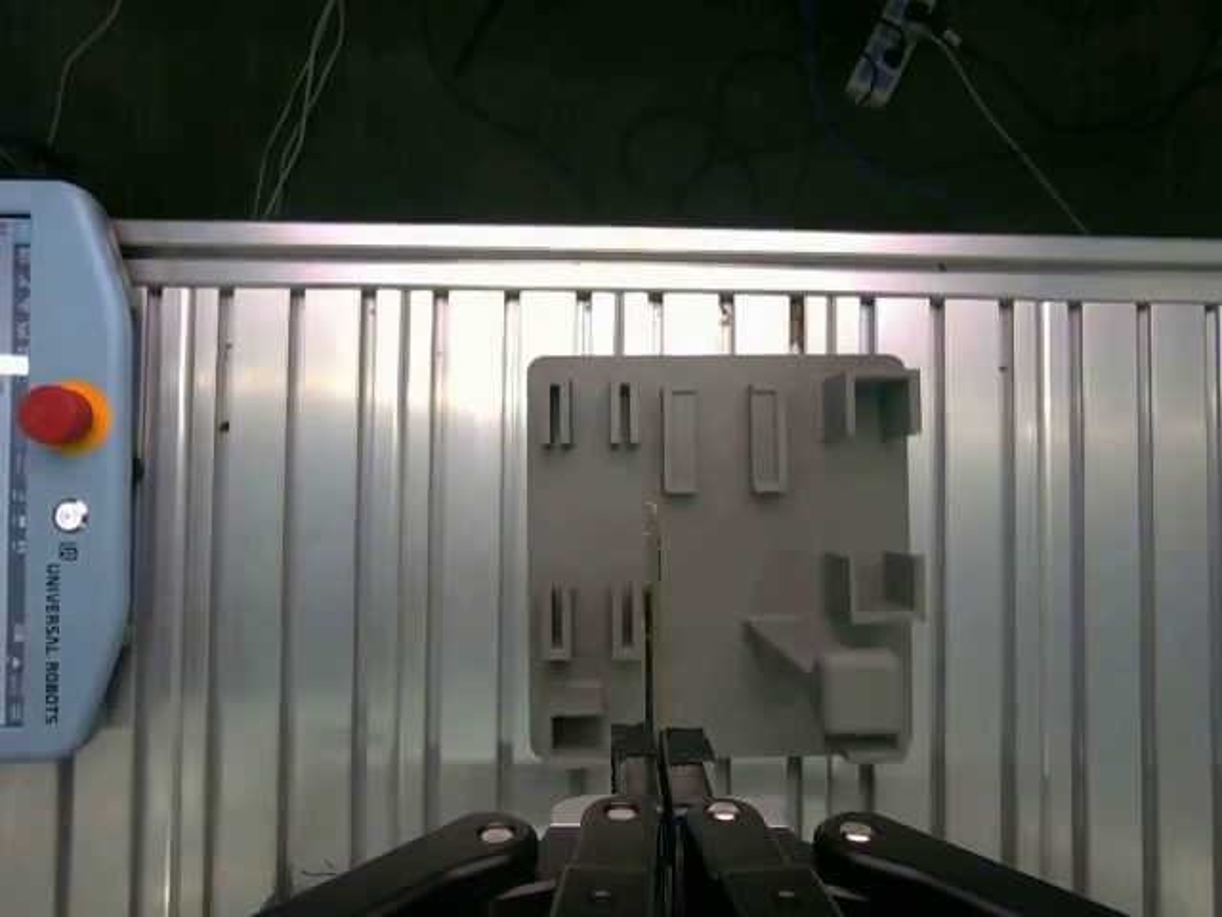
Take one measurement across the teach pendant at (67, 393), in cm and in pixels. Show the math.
Actual span ≈ 29.1 cm
Endpoints: (67, 184), (67, 755)
Span in the image = 755 - 184 = 571 px
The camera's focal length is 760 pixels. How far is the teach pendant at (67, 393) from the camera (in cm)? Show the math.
Depth = focal length · actual span / span in the image = 760 · 29.1 / 571 = 38.7 cm
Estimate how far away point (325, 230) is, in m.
0.419
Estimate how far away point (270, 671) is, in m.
0.411
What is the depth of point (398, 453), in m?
0.418
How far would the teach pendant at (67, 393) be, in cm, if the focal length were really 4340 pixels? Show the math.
Depth = focal length · actual span / span in the image = 4340 · 29.1 / 571 = 221.2 cm
